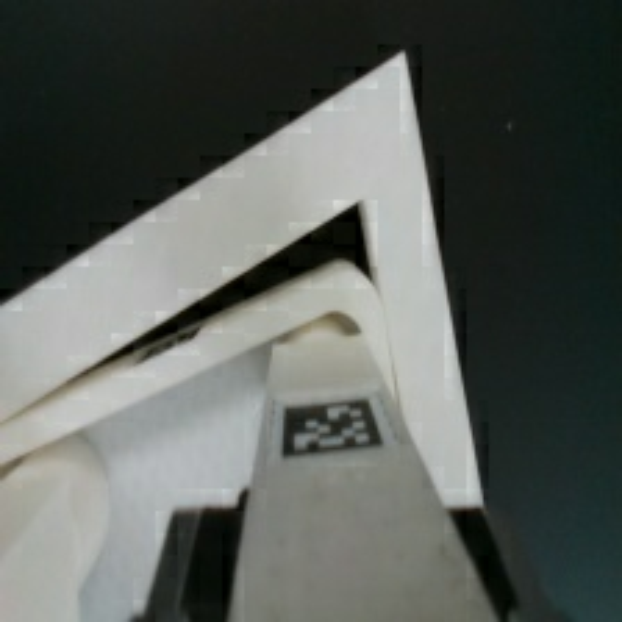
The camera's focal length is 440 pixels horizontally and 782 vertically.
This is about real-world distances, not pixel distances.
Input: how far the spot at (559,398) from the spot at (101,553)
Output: 18.6 centimetres or so.
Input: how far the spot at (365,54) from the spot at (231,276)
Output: 6.8 centimetres or so.
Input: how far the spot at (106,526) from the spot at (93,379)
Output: 4.1 centimetres or so.
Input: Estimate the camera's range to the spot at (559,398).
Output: Close to 17.4 centimetres.
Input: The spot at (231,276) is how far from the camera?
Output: Around 14.1 centimetres.
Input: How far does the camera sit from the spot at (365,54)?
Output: 16.2 centimetres from the camera.
